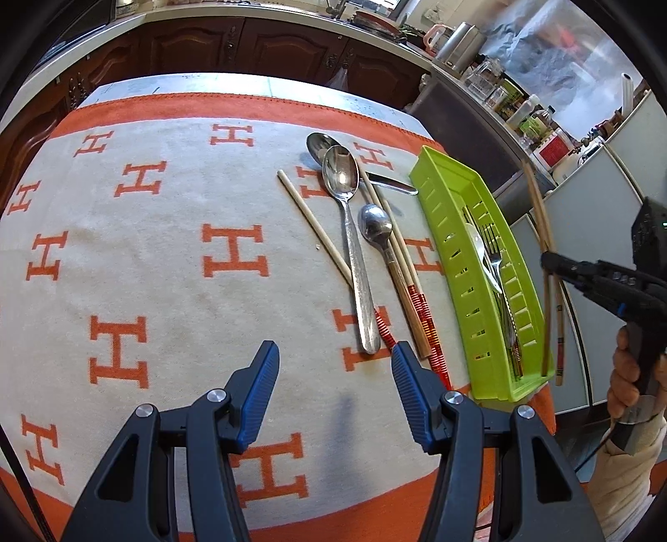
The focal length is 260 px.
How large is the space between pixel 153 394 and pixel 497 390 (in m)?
0.254

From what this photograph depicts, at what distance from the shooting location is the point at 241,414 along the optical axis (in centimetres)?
7.0

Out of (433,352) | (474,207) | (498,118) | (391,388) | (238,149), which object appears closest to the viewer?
(391,388)

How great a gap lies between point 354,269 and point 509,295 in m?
0.216

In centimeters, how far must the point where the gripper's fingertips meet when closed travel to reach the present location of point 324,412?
5.3

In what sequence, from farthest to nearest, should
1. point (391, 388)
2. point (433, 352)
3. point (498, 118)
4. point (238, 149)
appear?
point (498, 118) > point (238, 149) > point (433, 352) > point (391, 388)

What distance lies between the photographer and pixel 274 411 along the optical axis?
5.49 inches

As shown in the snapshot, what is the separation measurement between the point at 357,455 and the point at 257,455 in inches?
2.57

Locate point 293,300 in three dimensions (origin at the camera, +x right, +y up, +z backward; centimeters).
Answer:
(-2.7, -1.3, -17.7)

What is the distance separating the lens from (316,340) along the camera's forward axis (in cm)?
17.0

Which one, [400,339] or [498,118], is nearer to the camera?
[400,339]

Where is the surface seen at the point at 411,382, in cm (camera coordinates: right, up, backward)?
(3.0, -3.8, -8.9)

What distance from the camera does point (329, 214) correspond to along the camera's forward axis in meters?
0.225

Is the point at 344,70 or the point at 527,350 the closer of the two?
the point at 527,350

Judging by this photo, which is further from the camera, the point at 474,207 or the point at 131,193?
the point at 474,207

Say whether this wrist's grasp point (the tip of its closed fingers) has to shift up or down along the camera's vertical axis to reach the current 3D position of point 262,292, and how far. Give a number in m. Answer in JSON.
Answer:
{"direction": "up", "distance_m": 0.028}

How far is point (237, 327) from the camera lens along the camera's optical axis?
0.154m

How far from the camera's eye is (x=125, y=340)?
0.120 m

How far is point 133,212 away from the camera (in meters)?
0.155

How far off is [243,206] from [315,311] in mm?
104

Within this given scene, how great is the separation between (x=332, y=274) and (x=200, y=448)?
160 mm

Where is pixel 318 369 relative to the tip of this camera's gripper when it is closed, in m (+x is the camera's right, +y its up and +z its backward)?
(-0.009, -0.022, -0.031)

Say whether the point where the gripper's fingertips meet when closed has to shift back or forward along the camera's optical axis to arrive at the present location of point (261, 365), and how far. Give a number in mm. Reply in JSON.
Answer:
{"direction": "back", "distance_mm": 34}

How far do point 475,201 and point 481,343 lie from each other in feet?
0.757

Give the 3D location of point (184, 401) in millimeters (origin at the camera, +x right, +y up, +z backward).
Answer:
(-88, -70, -121)

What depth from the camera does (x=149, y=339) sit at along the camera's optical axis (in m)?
0.127

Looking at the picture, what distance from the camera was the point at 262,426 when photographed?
0.133m
